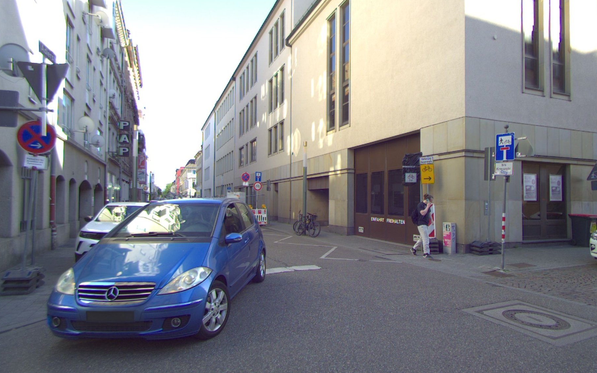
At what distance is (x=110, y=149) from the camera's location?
22285 millimetres

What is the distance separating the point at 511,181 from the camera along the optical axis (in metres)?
10.4

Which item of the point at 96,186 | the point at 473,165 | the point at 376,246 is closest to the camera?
the point at 473,165

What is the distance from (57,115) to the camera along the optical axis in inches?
434

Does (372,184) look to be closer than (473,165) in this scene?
No

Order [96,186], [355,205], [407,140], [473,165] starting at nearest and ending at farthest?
[473,165] < [407,140] < [355,205] < [96,186]

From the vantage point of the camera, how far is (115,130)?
81.5ft

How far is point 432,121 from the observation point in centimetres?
1071

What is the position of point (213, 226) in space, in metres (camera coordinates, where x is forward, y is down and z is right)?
(4.65, 0.56, -1.22)

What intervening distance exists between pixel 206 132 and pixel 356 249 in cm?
5773

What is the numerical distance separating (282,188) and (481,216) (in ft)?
51.2

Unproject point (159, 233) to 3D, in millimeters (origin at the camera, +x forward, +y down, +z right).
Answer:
(4132, 572, -1758)

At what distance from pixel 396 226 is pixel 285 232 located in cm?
546

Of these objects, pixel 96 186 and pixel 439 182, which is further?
pixel 96 186

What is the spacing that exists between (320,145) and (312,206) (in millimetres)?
4083

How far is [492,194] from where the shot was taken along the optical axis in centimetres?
1012

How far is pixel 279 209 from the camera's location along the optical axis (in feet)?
80.1

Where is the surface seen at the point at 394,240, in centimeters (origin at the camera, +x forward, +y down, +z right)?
(1286, 208, 382)

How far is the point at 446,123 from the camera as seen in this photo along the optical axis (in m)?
10.2

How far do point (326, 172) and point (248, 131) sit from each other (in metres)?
17.9

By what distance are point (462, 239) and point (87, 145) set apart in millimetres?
16727

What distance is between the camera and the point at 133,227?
4.66 metres

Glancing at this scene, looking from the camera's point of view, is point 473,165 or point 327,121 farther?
point 327,121
